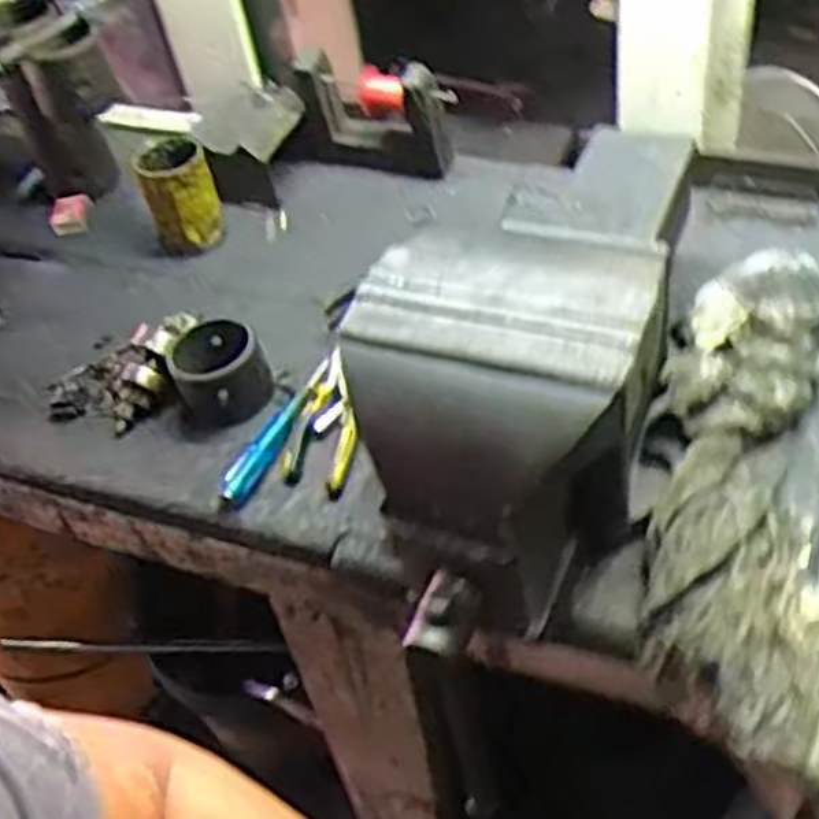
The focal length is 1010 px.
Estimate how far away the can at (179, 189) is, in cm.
110.2
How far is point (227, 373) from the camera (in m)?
0.939
